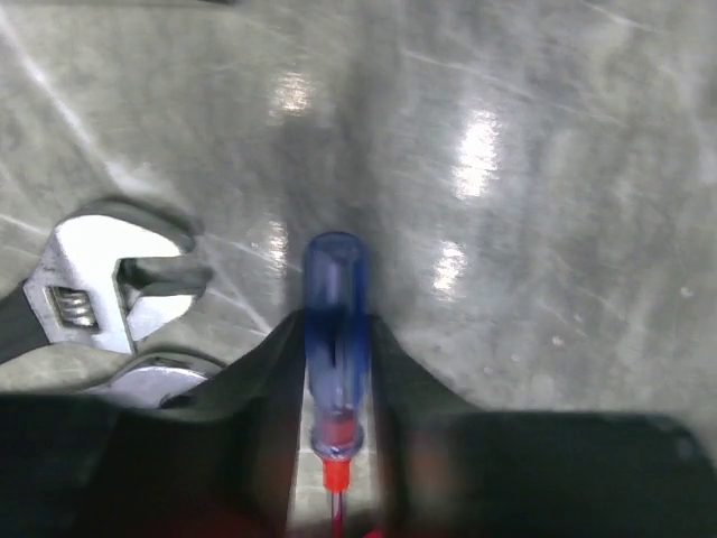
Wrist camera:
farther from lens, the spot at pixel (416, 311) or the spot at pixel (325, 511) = the spot at pixel (325, 511)
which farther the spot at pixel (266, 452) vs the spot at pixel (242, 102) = the spot at pixel (242, 102)
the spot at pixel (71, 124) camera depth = 12.5 cm
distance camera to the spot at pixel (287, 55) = 11.7 cm
